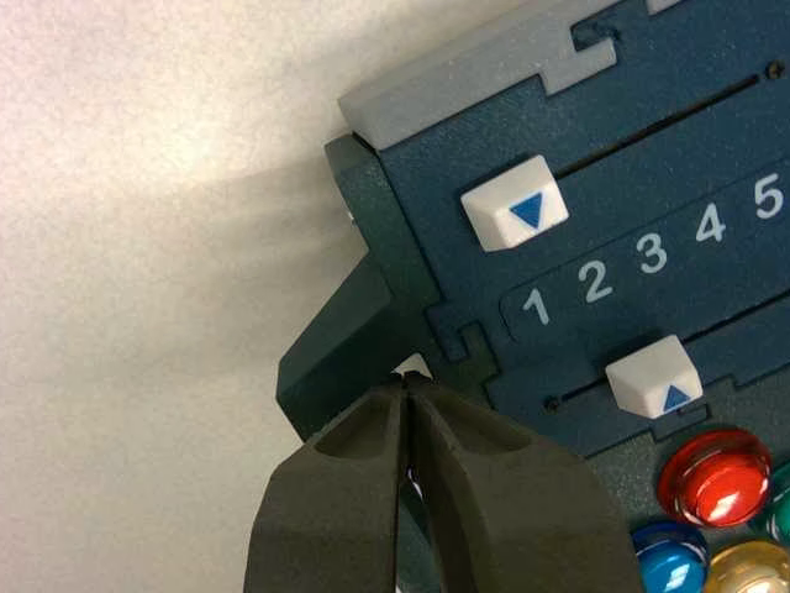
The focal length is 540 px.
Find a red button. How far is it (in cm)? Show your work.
Position in the image: (714, 484)
Edge pixels: (708, 525), (720, 430)
Span in the image = √((720 − 708)² + (525 − 430)²) = 96 px
Real span ≈ 2.7 cm
Depth = focal length × real span / span in the image = 540 × 2.7 / 96 = 15.2 cm
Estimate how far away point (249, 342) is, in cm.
21.9
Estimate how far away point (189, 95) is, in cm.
18.4
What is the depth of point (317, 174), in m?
0.20
